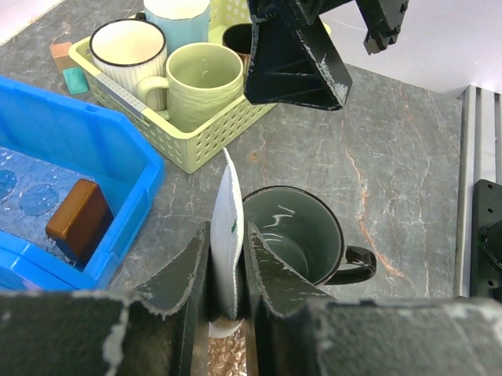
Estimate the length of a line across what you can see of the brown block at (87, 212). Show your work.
True size ≈ 6.1 cm
Opposite edges: (62, 250), (101, 192)
Size in the image = √((101 − 62)² + (250 − 192)²) = 70 px
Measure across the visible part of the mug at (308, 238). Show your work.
True size ≈ 11.3 cm
Opposite edges: (261, 189), (352, 283)
Size in the image = √((352 − 261)² + (283 − 189)²) = 131 px
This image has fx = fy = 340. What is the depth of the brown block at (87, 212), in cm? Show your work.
Distance = focal length × true size / size in the image = 340 × 6.1 / 70 = 29.6 cm
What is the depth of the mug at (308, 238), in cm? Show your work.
Distance = focal length × true size / size in the image = 340 × 11.3 / 131 = 29.3 cm
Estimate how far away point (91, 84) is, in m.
0.441
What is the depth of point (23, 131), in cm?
38.4
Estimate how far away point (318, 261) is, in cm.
30.0
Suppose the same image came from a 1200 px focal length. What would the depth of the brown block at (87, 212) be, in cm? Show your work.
Distance = focal length × true size / size in the image = 1200 × 6.1 / 70 = 104.6 cm
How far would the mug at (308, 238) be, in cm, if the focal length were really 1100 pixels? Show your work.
Distance = focal length × true size / size in the image = 1100 × 11.3 / 131 = 94.9 cm
